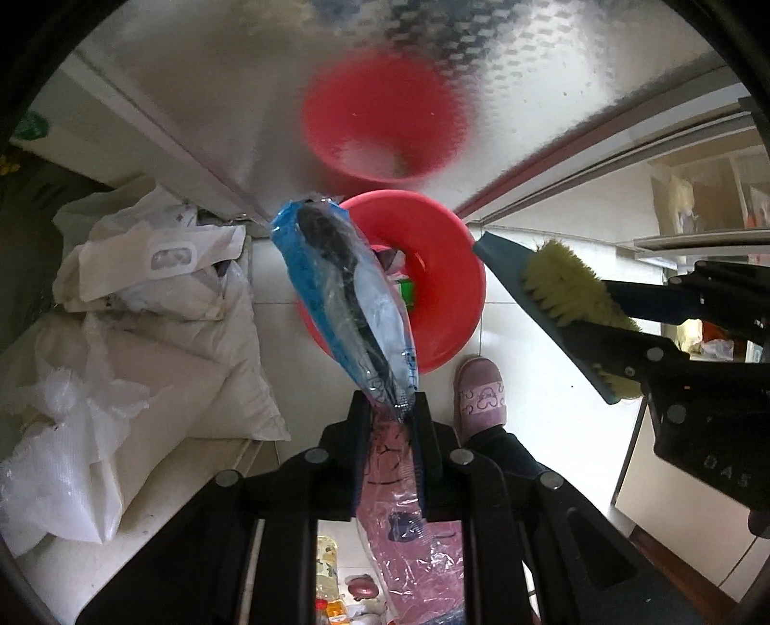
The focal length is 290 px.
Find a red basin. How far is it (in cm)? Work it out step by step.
Location: (462, 289)
Edge pixels: (391, 189), (465, 344)
Span in the image = √((465 − 391)² + (344 − 189)²) = 172 px
Physical span ≈ 19.8 cm
Depth = focal length × physical span / span in the image = 290 × 19.8 / 172 = 33.4 cm
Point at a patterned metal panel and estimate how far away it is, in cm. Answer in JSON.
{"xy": [385, 72], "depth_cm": 11.7}
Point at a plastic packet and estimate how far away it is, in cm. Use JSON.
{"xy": [346, 293], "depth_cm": 8.7}
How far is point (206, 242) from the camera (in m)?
0.304
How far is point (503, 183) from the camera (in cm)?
29.5
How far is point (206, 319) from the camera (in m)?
0.356
